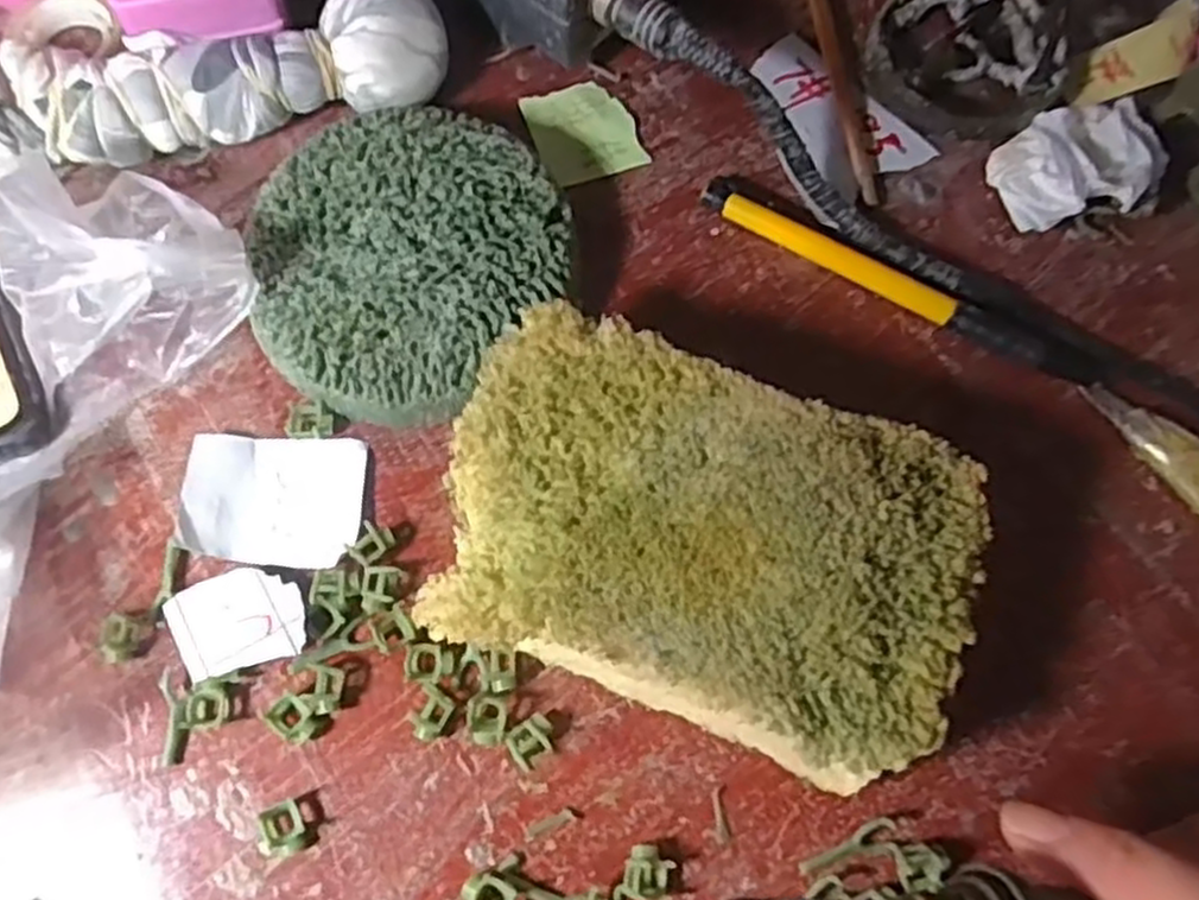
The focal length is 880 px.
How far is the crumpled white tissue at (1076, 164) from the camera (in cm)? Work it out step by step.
Endpoints: (987, 184), (1162, 145)
Real size ~ 6.0 cm
Apparent size = sqrt((1162 - 987)**2 + (184 - 145)**2) = 179 px
Depth = focal length * real size / apparent size = 880 * 6.0 / 179 = 29.5 cm
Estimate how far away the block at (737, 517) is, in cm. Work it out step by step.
Endpoints: (452, 450), (974, 641)
Real size ~ 15.3 cm
Apparent size = sqrt((974 - 452)**2 + (641 - 450)**2) = 556 px
Depth = focal length * real size / apparent size = 880 * 15.3 / 556 = 24.2 cm
